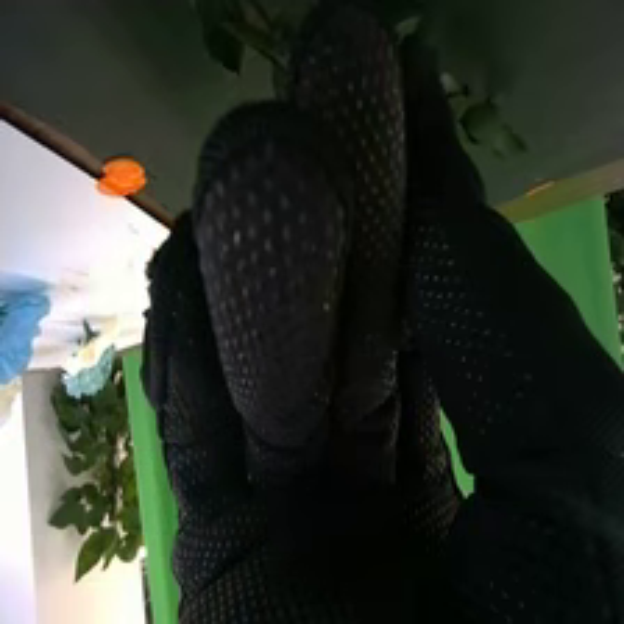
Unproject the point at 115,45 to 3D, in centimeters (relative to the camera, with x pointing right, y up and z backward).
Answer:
(-4.9, 3.7, -7.7)

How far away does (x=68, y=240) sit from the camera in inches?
5.84

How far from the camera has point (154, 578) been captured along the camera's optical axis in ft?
4.278

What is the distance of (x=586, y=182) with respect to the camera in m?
0.320

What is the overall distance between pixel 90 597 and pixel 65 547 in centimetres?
34.4

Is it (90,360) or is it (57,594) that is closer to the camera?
(90,360)

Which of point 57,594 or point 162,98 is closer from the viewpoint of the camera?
point 162,98

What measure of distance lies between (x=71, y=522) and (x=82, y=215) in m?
3.173

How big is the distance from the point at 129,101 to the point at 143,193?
0.044 metres

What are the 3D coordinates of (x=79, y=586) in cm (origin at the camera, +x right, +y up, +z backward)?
(-193.1, -127.3, -255.4)

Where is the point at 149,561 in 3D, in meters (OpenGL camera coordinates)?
(-0.697, -0.593, -1.309)

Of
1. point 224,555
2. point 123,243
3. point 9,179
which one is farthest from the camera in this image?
point 123,243

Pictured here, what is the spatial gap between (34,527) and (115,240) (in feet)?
10.074

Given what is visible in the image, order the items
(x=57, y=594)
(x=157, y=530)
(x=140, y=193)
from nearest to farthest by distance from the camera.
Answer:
(x=140, y=193), (x=157, y=530), (x=57, y=594)

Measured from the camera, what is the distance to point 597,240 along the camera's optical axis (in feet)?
3.626

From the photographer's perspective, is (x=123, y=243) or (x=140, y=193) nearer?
(x=140, y=193)

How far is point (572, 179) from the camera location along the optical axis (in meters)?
0.300

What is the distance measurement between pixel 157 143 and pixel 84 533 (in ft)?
10.834

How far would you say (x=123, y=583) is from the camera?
289.4cm

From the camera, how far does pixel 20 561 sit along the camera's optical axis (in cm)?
227.2

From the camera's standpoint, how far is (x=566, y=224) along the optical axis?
1111 millimetres

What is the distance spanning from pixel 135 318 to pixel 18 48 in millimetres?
260

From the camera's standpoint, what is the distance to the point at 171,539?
1.322 metres
